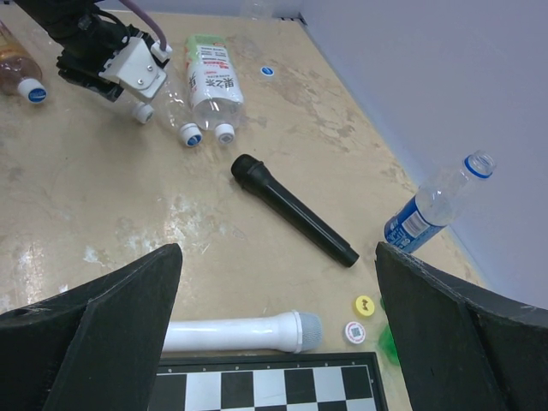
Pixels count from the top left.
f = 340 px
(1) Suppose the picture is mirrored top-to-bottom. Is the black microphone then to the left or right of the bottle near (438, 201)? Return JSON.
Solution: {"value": "left"}
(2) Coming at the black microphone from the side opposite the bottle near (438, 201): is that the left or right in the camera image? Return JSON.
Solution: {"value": "left"}
